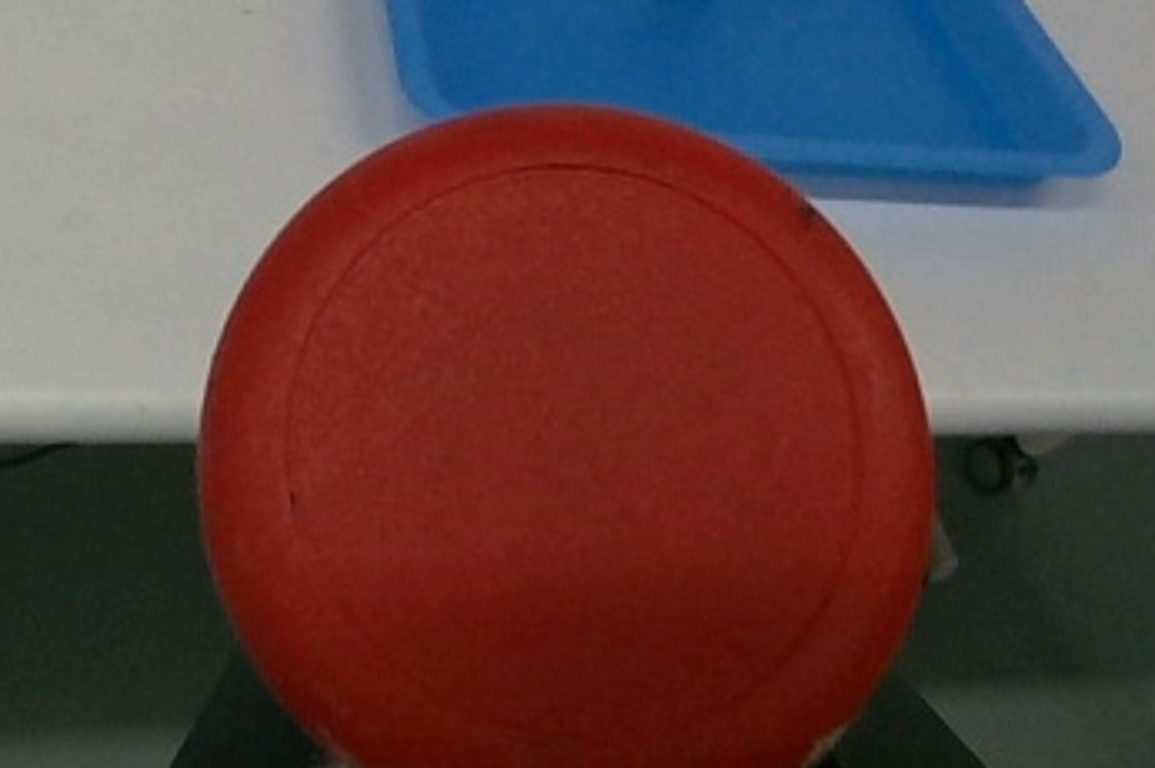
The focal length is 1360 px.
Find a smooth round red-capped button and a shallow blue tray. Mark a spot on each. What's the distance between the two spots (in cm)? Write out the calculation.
Smooth round red-capped button: at (565, 455), depth ≈ 6.7 cm
Shallow blue tray: at (862, 45), depth ≈ 67.7 cm
Offset across the image ≈ 24.5 cm
Depth offset = 67.7 − 6.7 = 61.0 cm
Total distance = √(offset across the image² + depth offset²) = √(24.5² + 61.0²) = 65.7 cm
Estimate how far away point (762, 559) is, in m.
0.066
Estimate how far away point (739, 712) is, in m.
0.065
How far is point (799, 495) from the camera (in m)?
0.067
